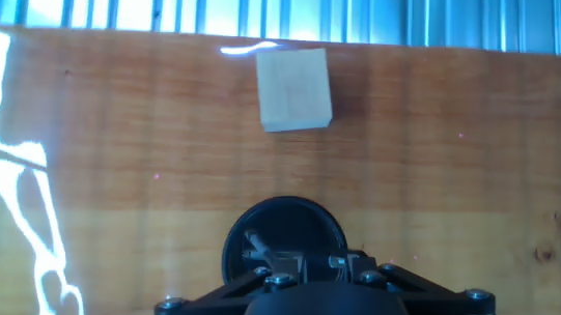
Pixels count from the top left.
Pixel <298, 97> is 5.6 centimeters above the table.
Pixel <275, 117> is 5.6 centimeters above the table.
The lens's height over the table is 43.8 centimeters.
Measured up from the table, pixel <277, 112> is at 5.6 centimeters.
